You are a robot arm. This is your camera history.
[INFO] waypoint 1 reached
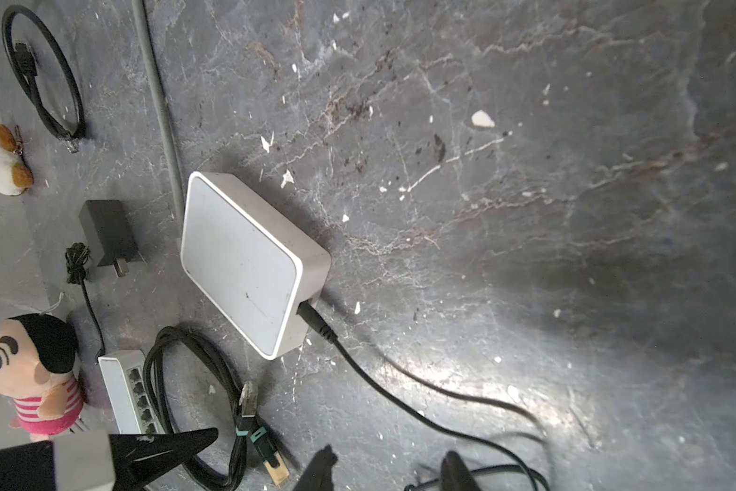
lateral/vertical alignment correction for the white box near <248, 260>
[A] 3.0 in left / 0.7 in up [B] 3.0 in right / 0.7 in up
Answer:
A
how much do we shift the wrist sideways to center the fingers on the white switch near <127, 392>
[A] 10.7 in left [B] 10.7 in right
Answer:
A
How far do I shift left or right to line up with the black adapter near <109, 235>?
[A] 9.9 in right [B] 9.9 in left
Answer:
B
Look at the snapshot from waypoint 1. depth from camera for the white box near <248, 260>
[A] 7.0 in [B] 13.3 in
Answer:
A
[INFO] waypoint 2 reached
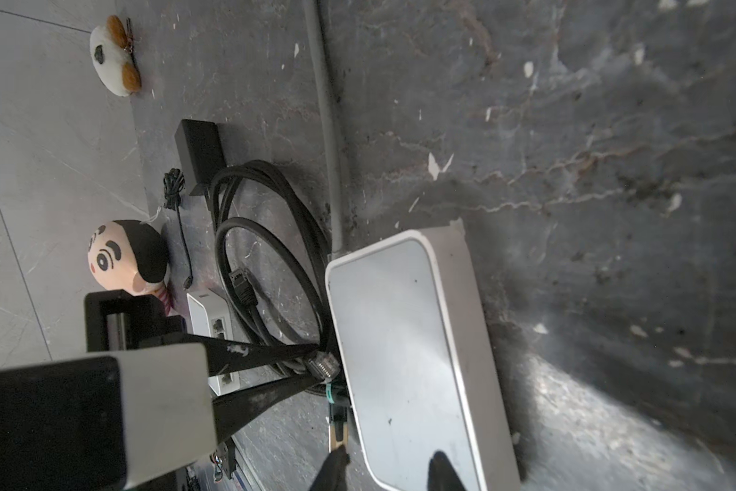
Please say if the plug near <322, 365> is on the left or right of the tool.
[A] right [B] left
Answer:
B
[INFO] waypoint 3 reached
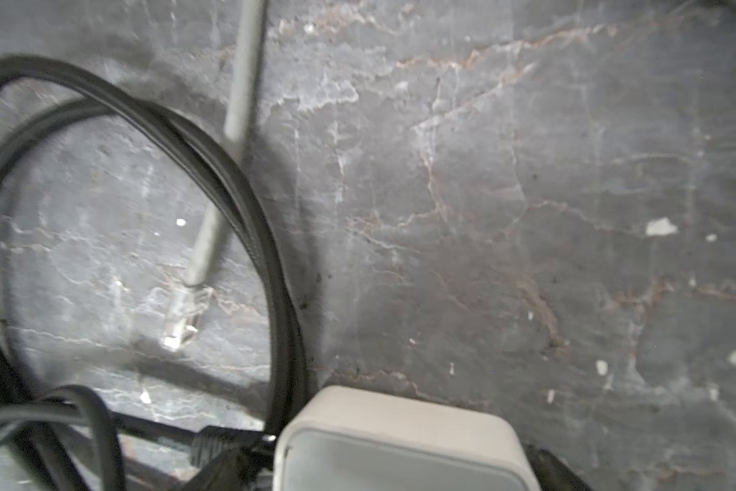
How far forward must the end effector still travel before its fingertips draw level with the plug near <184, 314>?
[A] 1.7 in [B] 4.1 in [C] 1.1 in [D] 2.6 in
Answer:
A
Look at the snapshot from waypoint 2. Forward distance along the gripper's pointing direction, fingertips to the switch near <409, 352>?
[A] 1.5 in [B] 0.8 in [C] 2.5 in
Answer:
A
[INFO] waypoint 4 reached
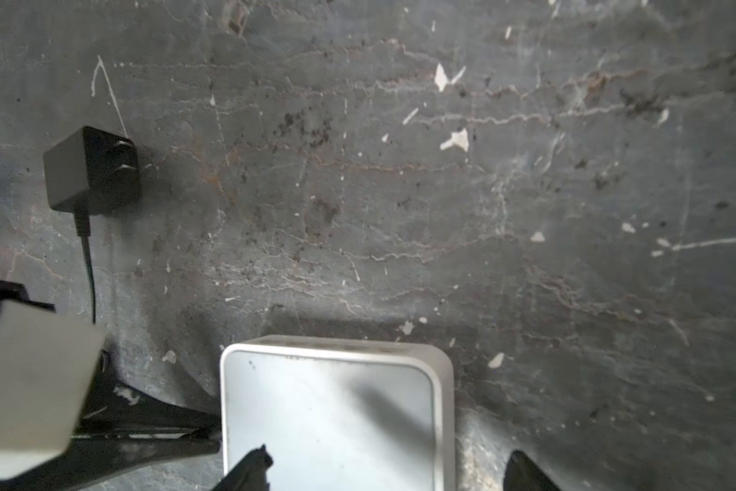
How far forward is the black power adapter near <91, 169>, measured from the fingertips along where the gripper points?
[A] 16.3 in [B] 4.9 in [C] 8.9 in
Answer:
B
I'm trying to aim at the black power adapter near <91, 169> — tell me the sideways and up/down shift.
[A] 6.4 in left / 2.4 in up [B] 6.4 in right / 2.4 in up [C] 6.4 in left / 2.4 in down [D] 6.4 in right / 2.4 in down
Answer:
A
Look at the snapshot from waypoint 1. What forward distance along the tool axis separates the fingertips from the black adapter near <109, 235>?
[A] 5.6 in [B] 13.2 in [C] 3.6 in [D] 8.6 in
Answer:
D
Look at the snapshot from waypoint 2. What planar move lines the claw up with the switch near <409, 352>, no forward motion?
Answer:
0.4 in right / 0.4 in up.
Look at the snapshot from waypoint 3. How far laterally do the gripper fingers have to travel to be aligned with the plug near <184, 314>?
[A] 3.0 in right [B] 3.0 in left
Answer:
B
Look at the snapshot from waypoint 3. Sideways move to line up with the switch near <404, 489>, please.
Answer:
0.2 in right.
